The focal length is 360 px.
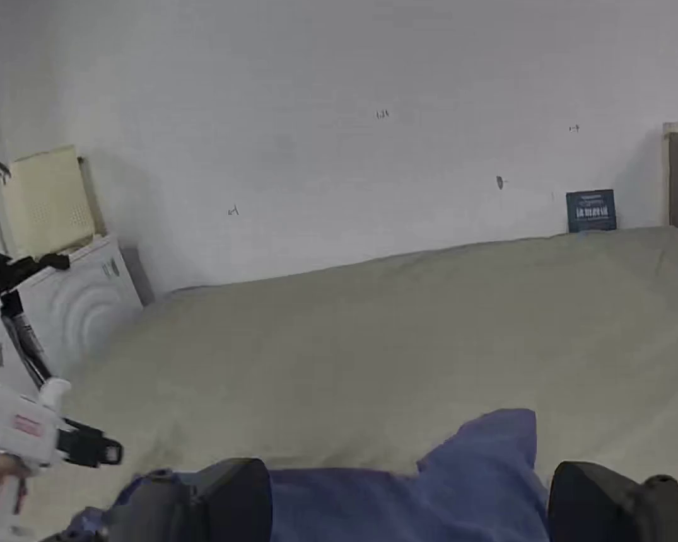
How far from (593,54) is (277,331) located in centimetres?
124.4

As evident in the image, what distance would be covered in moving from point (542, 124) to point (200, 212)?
1301mm

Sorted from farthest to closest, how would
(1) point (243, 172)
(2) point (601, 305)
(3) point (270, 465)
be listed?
(1) point (243, 172) > (2) point (601, 305) > (3) point (270, 465)

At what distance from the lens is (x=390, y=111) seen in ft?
3.552

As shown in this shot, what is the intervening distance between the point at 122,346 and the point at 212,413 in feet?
2.234

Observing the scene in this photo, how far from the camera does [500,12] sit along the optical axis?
85.9 centimetres

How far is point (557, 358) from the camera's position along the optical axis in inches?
17.83

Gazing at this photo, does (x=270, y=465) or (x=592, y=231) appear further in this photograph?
(x=592, y=231)

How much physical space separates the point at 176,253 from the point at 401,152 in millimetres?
1065

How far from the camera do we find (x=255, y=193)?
1.320 metres

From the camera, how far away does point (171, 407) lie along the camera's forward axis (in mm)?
632

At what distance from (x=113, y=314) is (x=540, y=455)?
160.0 cm

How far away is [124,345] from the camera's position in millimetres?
1052

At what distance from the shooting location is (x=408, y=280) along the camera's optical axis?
92.0 centimetres

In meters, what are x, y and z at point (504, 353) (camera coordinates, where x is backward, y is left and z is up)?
(-0.514, -0.259, -0.130)

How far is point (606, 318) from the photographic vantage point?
494 millimetres

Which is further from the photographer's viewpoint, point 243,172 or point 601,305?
point 243,172

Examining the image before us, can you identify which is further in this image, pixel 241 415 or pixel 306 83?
pixel 306 83

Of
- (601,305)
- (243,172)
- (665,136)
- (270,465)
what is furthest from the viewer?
(243,172)

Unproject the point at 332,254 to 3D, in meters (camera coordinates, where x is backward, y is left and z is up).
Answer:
(-1.309, 0.026, 0.059)

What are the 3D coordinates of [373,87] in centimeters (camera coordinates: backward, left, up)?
(-107.0, -8.7, 59.6)

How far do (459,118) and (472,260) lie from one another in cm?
46.5

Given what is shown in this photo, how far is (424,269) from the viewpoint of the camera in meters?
0.961
